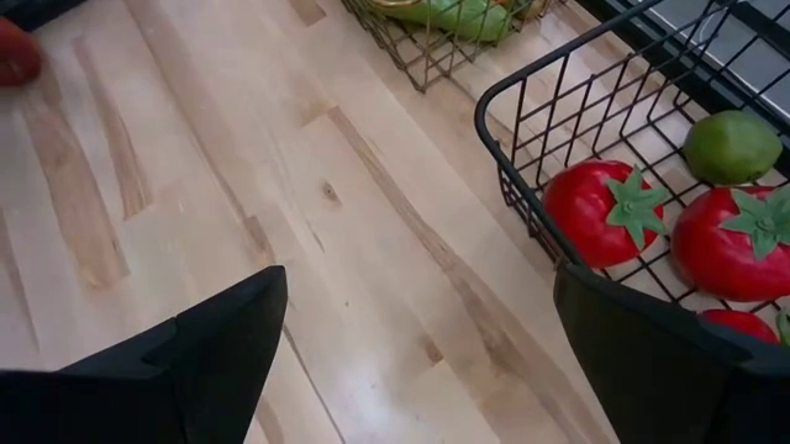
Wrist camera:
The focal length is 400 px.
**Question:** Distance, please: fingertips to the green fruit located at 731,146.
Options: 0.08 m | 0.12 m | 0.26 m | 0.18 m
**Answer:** 0.26 m

